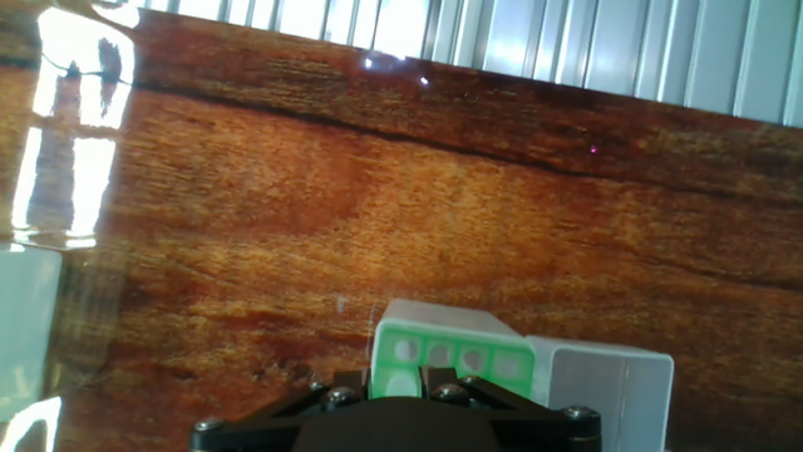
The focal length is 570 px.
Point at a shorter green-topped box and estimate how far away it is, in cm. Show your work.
Location: (430, 334)
Endpoints: (374, 348), (531, 348)
Apparent span = 531 − 374 = 157 px
Actual span ≈ 8.4 cm
Depth = focal length × actual span / apparent span = 570 × 8.4 / 157 = 30.5 cm
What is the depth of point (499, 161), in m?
0.44
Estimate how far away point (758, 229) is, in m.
0.44
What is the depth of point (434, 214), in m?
0.44
